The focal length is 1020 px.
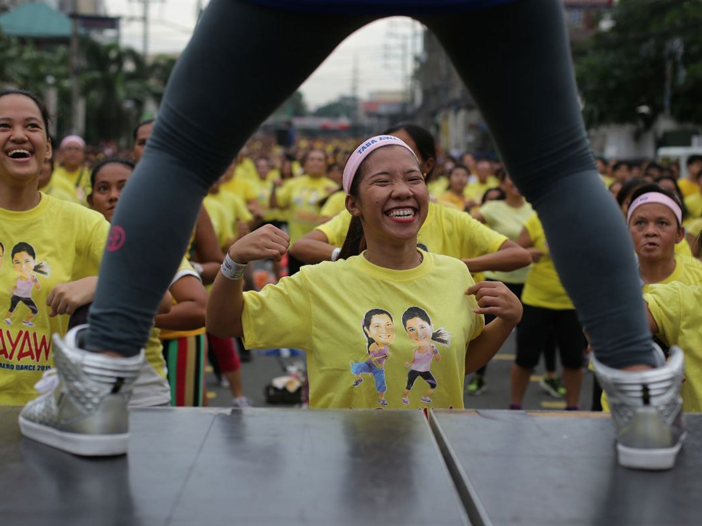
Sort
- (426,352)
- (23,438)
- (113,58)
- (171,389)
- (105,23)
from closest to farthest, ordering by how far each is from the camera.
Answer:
(23,438)
(426,352)
(171,389)
(105,23)
(113,58)

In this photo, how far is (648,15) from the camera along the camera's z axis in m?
35.4

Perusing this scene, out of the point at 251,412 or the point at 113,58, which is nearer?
the point at 251,412

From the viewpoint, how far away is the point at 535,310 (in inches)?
316

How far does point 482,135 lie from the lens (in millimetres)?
67750

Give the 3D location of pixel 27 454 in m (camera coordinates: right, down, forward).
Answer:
(-0.74, 0.44, 2.35)

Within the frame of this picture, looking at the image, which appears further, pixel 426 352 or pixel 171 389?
pixel 171 389

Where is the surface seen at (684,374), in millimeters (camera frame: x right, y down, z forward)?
(866, 289, 2656)

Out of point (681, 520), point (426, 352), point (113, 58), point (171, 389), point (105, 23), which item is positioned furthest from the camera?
point (113, 58)

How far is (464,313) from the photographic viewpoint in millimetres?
3355

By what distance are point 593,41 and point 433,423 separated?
36983 millimetres

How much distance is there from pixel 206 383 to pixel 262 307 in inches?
225

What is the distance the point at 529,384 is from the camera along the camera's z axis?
9.41 metres

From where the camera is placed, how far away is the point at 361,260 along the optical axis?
3455 millimetres

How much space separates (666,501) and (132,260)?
1.24m

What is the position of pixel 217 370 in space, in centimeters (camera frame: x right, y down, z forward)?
(-113, 92, 871)

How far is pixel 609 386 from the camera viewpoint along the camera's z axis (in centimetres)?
224

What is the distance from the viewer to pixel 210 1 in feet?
7.30

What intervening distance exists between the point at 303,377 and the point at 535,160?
21.0ft

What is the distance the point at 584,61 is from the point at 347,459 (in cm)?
3794

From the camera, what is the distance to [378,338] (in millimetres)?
3229

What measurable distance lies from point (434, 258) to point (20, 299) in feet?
4.65
